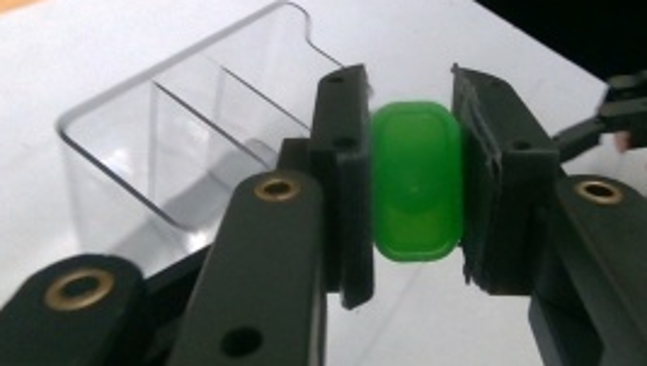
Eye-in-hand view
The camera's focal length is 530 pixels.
Input: Looking at this photo, would you say pixel <323, 13> is nearer to the camera than pixel <107, 267>?
Output: No
Input: Is pixel <267, 69> more remote from the camera than pixel <294, 238>?
Output: Yes
Input: Tell me whether pixel <422, 357> is closer to the camera than pixel <544, 71>.
Output: Yes
Input: I want to know how far pixel <512, 141> is from the camera. A rough figure will do.
Output: Roughly 3 inches
Input: how far away is pixel <323, 13> from pixel <512, 141>
A rough figure will do.
Output: Roughly 15 inches
